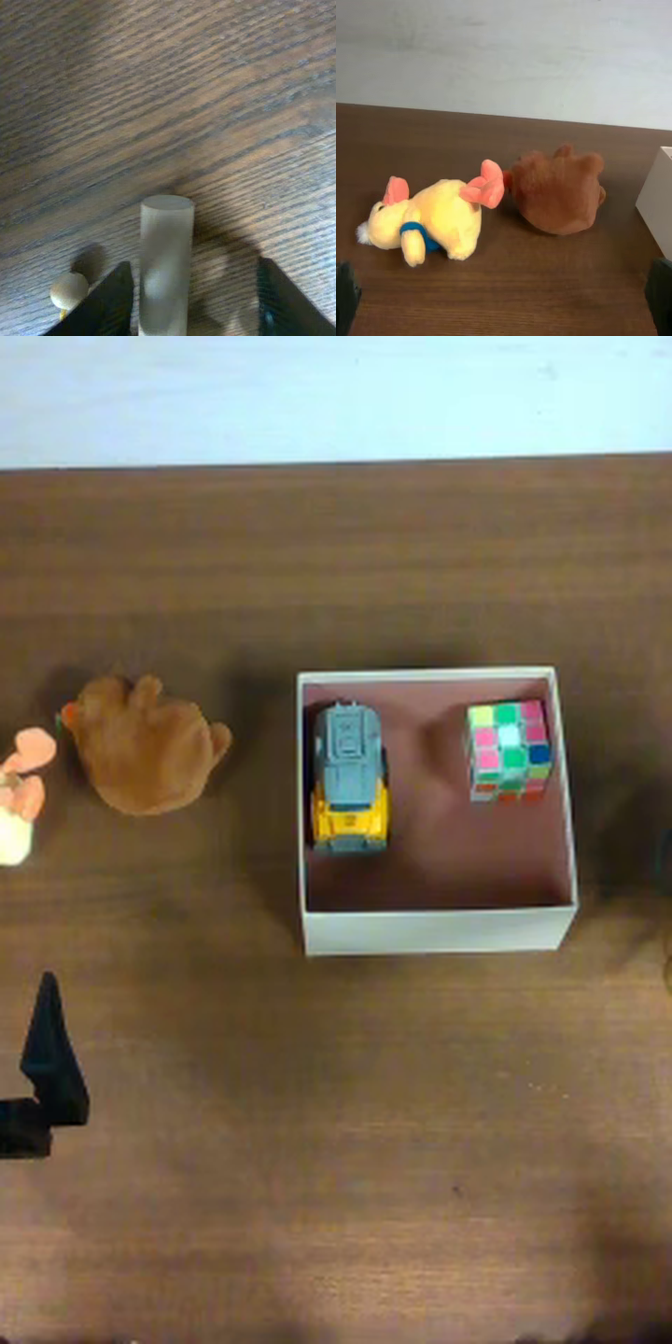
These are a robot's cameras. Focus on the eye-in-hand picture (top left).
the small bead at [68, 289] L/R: left
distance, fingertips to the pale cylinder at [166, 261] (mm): 13
